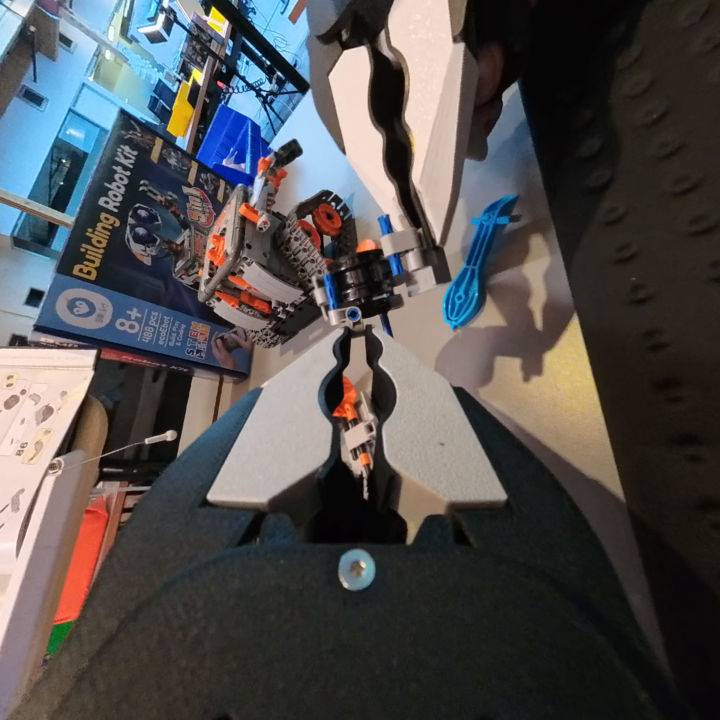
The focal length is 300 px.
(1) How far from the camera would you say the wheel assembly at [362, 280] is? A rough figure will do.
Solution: 14 centimeters
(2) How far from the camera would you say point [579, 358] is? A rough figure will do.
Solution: 16 centimeters
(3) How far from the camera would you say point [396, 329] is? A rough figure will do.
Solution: 26 centimeters
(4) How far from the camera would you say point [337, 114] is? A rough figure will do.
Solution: 15 centimeters
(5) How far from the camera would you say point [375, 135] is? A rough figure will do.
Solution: 13 centimeters
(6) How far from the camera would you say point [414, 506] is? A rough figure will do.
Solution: 7 centimeters
